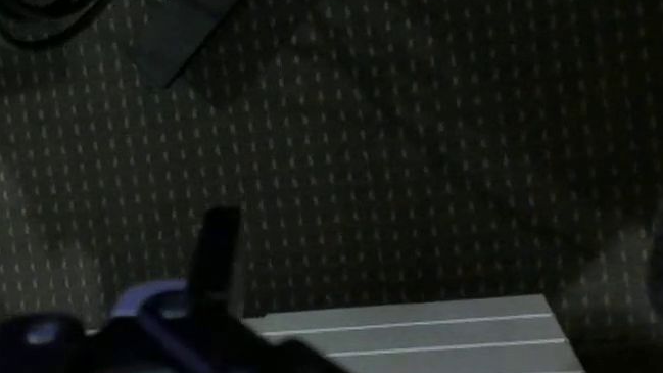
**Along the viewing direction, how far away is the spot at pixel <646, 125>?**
I'd say 92.9 centimetres.

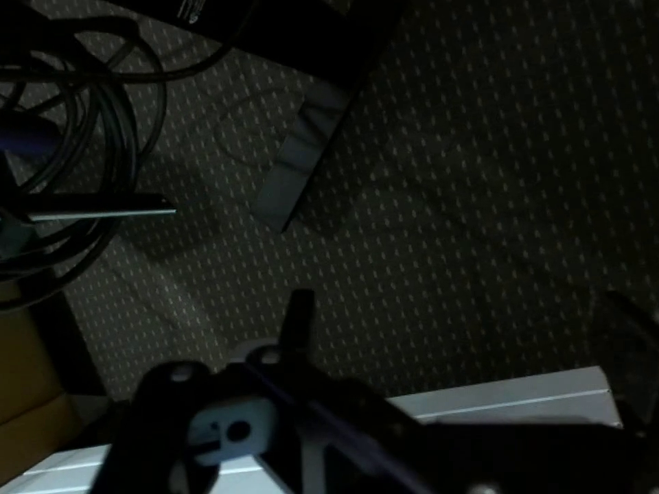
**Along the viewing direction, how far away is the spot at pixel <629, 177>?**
I'd say 69.6 centimetres.

